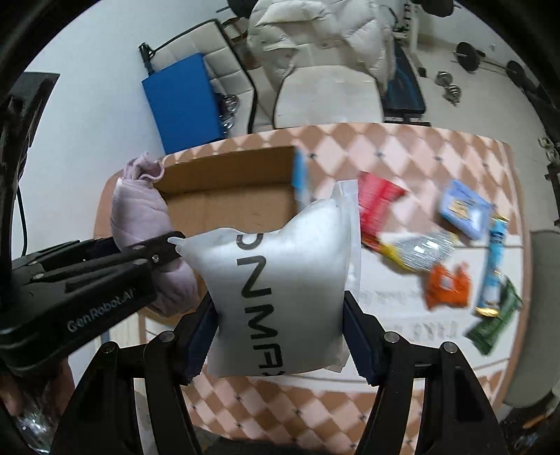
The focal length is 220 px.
Seen from the camera, of the spot at pixel (413, 252) and the box near (227, 199) the further one is the box near (227, 199).
The image puts the spot at pixel (252, 417) at a depth of thirty-two centimetres.
The spot at pixel (344, 86) lies at roughly sixty-nine centimetres from the camera.
The depth of the spot at pixel (313, 123) is seventy-one centimetres.
The spot at pixel (422, 155) sits thirty-one centimetres from the camera.
Along the camera's viewing axis, the spot at pixel (434, 96) is ninety-four centimetres out.
From the lens, the spot at pixel (195, 176) is about thirty-six centimetres away.
